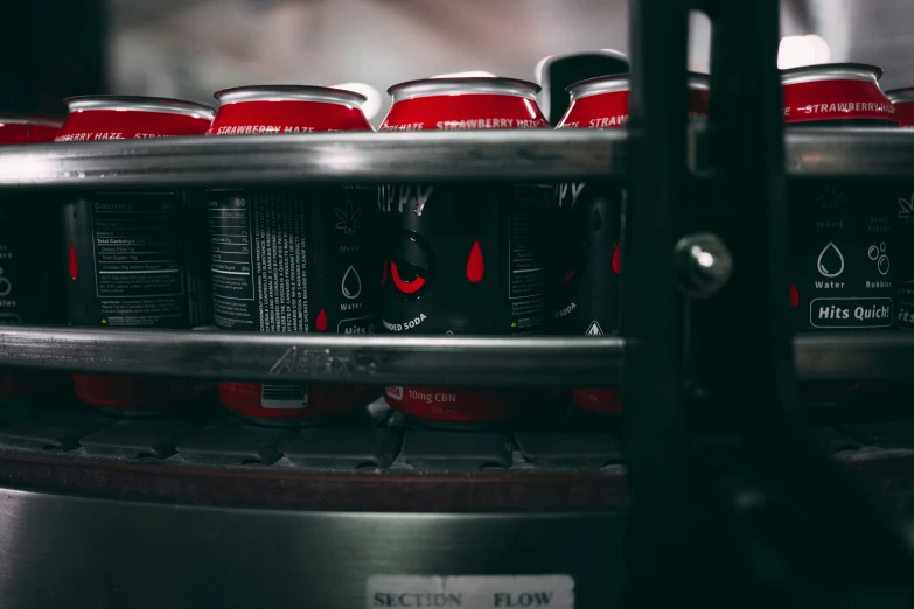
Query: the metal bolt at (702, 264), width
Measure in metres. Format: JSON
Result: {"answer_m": 0.017}
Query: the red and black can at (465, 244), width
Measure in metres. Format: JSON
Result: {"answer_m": 0.058}
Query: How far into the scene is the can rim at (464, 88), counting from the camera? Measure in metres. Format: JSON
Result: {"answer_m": 0.313}
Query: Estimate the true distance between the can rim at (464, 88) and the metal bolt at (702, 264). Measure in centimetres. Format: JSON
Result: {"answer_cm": 12.4}
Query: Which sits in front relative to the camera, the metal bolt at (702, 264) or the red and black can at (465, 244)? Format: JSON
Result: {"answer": "metal bolt"}
